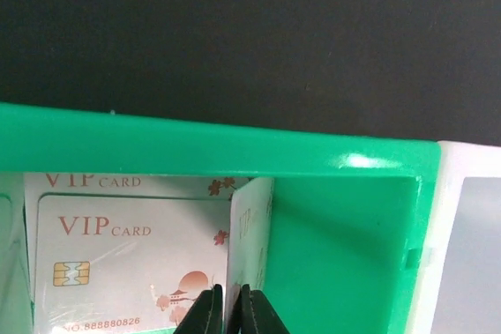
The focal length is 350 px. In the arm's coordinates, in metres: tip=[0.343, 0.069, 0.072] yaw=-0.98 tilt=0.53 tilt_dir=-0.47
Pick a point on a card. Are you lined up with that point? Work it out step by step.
Card: at (126, 263)
Going straight down, the gripper lands at: (179, 251)
Error right in the image ≈ -0.020 m
Error up in the image ≈ -0.002 m
Image right, in the arm's axes = (cos(yaw), sin(yaw)) = (cos(-0.98), sin(-0.98)) = (0.557, -0.830)
Image up, in the arm's axes = (-sin(yaw), cos(yaw)) = (0.830, 0.557)
Move = error right × image right + error up × image up = -0.020 × (0.557, -0.830) + (-0.002) × (0.830, 0.557) = (-0.013, 0.015) m
Target = tip + move = (0.343, 0.069) + (-0.013, 0.015) = (0.330, 0.084) m
Distance to move = √((-0.013)² + 0.015²) = 0.01985 m
Lined up (within 0.02 m)? 0.01985 < 0.02, so yes
